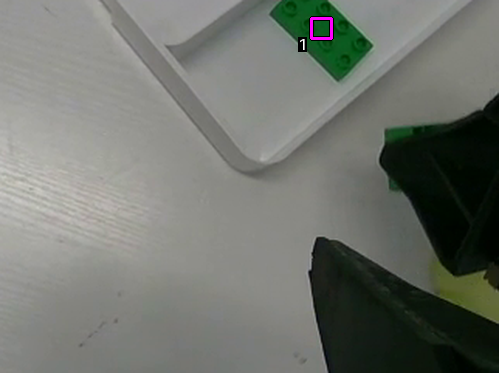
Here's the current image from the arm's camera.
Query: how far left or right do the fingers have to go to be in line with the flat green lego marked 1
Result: 103 millimetres to the right.
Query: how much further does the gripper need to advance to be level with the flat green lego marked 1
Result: 242 millimetres.
